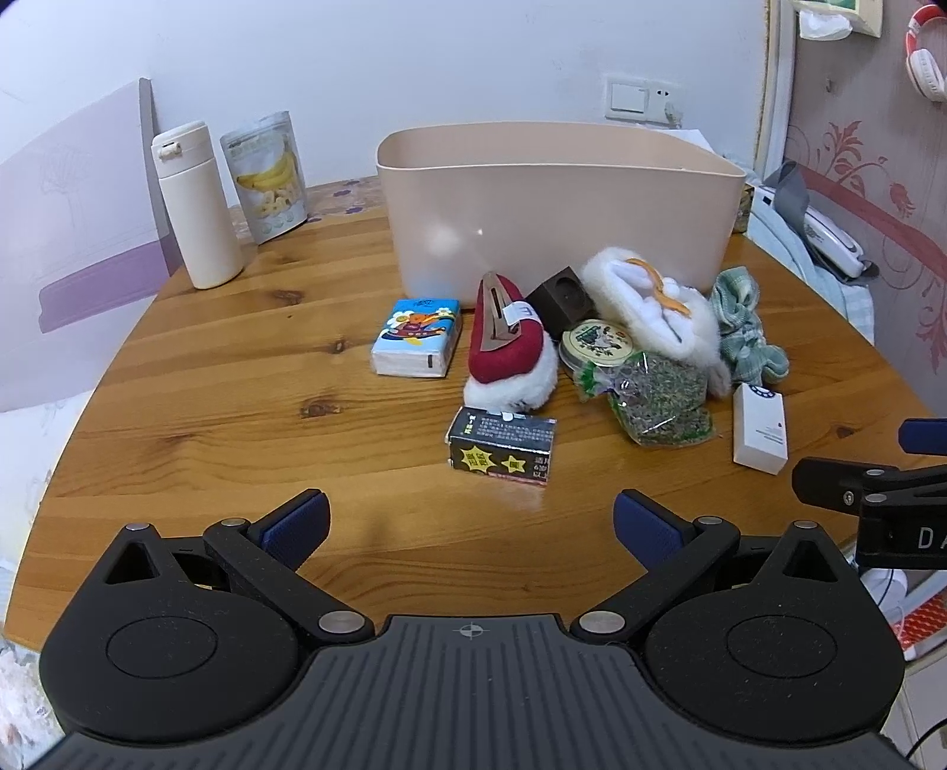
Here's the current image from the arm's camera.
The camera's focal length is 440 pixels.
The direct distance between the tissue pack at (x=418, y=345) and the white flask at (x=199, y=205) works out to 0.293 m.
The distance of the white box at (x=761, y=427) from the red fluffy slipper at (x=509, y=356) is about 0.155 m.
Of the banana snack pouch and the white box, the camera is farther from the banana snack pouch.
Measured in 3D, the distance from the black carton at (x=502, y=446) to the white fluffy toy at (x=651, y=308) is 0.121 m.
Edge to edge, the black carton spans 0.033 m.
